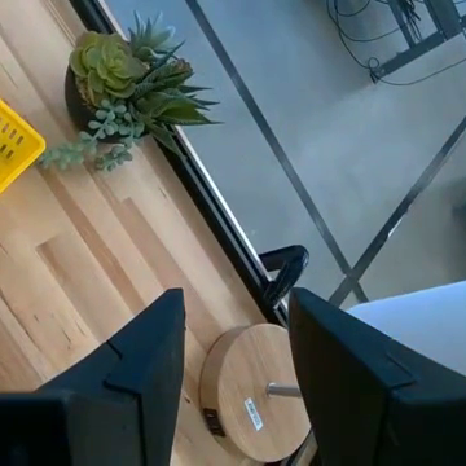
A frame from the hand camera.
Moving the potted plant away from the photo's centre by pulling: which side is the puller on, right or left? left
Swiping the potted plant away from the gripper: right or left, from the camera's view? left
